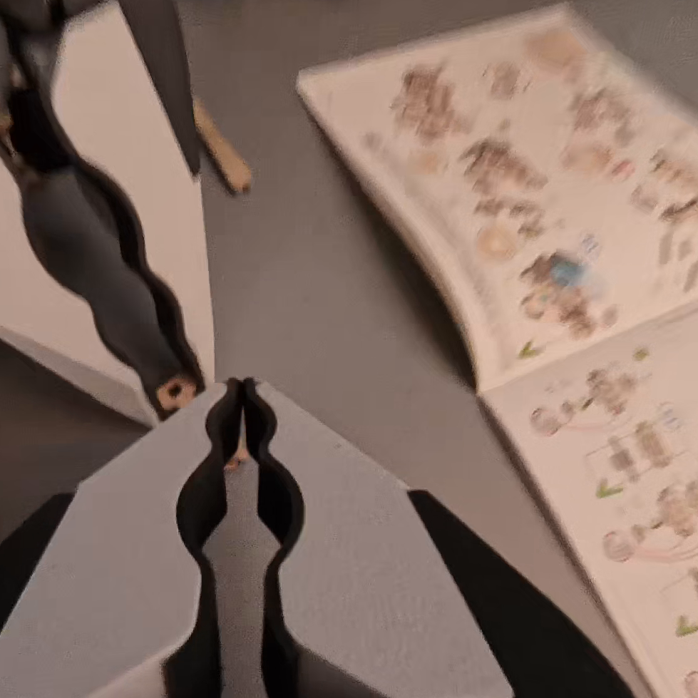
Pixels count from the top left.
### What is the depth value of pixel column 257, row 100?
approx. 9.8 inches

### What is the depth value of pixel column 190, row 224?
approx. 6.2 inches

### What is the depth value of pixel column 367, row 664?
approx. 2.6 inches

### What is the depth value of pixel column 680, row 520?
approx. 8.5 inches

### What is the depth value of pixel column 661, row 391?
approx. 9.3 inches

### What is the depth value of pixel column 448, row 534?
approx. 3.5 inches

